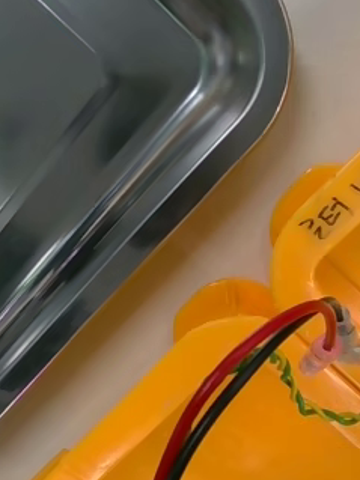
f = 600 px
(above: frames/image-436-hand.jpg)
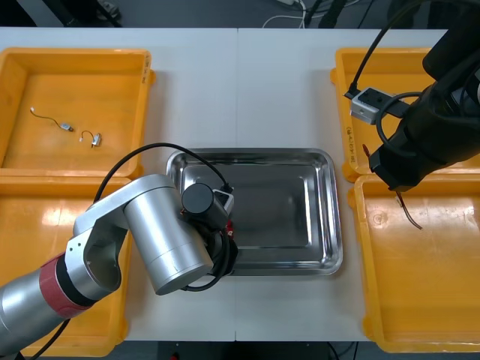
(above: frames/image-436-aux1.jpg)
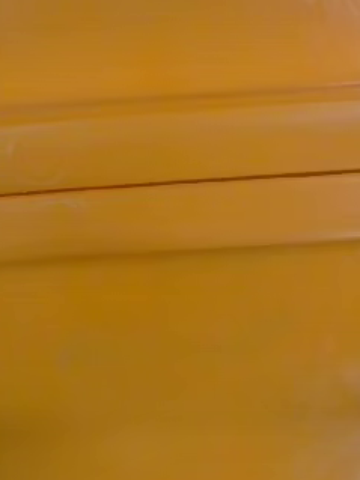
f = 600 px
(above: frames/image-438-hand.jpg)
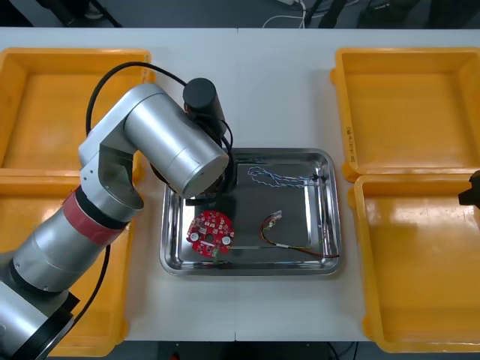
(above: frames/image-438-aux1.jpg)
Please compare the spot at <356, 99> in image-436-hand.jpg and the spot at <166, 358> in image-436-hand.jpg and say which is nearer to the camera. The spot at <166, 358> in image-436-hand.jpg.
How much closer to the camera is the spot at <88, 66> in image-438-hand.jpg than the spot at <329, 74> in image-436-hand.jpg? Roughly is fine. 0.05m.
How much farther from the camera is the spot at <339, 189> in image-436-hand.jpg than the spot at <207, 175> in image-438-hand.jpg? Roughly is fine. 0.05m.
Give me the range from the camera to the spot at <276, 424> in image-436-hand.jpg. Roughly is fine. 0.27m.
